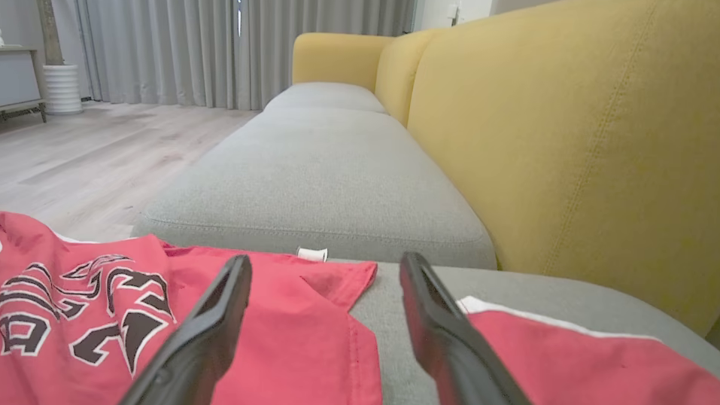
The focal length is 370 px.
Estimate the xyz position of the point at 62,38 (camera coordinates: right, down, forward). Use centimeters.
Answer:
(-245.3, -136.9, 288.4)

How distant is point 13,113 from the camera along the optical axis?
8.113ft

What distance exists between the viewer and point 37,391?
0.160 metres

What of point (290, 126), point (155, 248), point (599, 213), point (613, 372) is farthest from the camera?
point (290, 126)

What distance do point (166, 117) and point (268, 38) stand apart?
115.4cm

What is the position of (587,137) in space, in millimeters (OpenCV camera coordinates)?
(267, -75, 469)

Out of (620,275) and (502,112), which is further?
(502,112)

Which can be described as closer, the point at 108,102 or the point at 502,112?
the point at 502,112

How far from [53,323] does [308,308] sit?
158 mm

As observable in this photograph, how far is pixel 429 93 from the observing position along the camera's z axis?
1.214m

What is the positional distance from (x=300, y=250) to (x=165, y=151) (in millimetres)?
1935

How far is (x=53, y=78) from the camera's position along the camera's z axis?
8.322ft

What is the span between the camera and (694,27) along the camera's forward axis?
0.418m

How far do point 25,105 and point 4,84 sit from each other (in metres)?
0.199

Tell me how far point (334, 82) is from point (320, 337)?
102.26 inches

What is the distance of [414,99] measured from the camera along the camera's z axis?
4.772 ft

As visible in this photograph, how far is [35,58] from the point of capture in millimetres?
2279

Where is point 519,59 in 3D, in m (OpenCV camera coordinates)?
(0.252, -0.226, 0.638)

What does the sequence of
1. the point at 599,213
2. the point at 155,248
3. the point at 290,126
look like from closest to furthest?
the point at 155,248 < the point at 599,213 < the point at 290,126

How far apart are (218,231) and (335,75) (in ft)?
7.597

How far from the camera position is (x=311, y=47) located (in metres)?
2.603

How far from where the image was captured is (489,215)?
64.2cm
